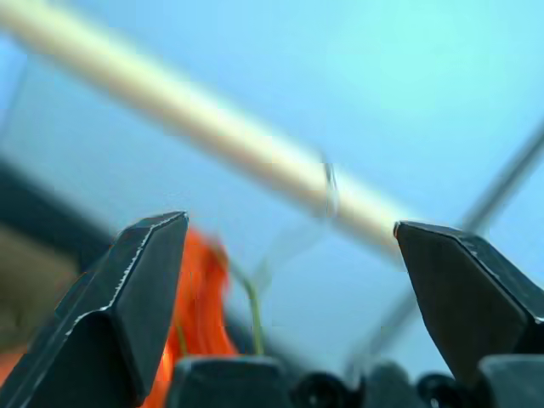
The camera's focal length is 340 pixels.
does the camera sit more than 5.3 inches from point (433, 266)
No
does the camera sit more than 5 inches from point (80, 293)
No
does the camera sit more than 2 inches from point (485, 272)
Yes
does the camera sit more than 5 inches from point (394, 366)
No
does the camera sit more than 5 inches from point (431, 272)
No
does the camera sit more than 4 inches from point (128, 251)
No
